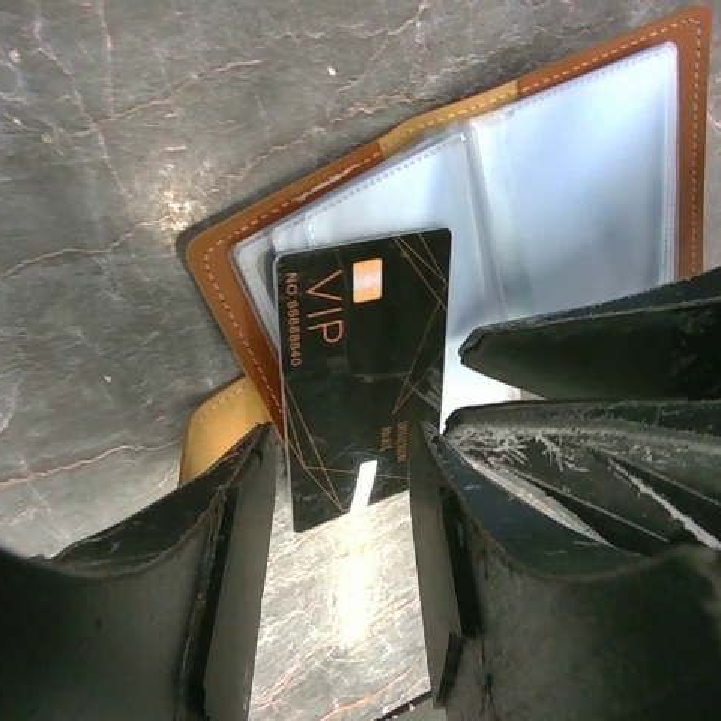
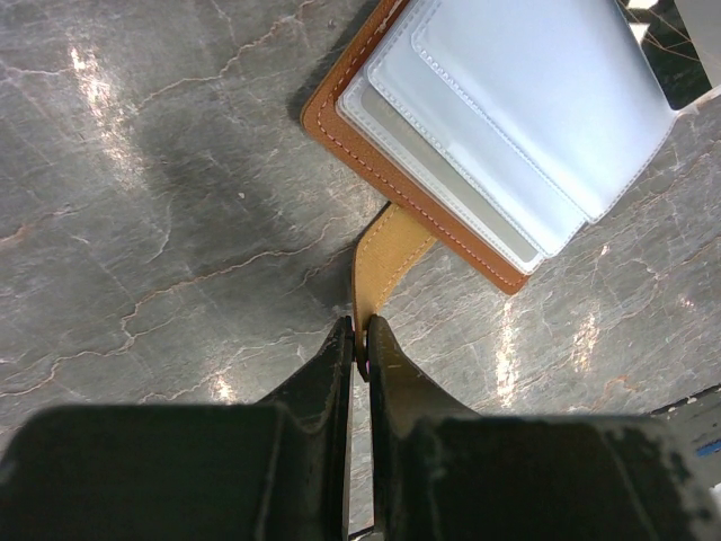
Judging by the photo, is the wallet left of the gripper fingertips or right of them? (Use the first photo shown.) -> Right.
